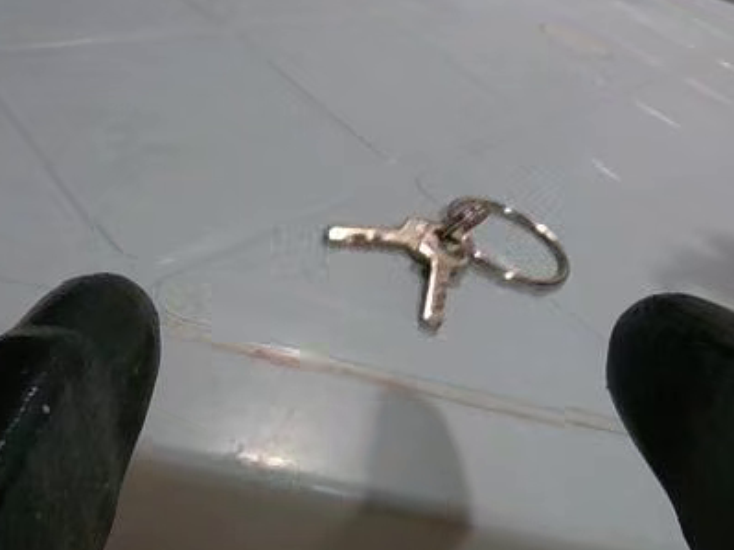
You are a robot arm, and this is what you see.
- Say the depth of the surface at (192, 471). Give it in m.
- 0.134 metres
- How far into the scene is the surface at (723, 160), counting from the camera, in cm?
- 39.0 centimetres
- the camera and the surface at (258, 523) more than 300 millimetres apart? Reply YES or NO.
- NO
